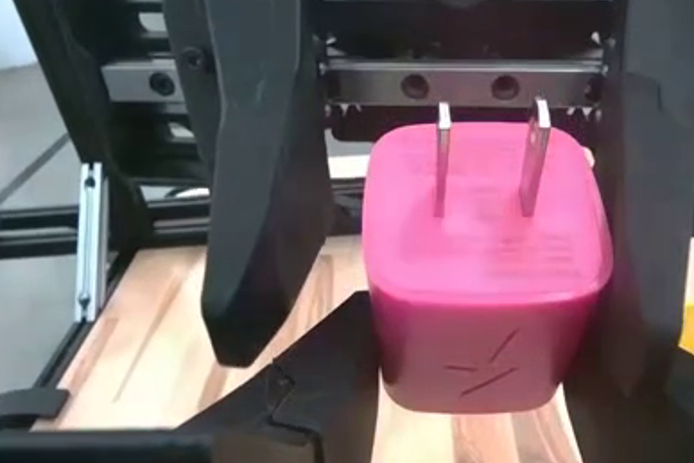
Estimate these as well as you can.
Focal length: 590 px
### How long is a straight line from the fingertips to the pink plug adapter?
Estimated at 0.034m.

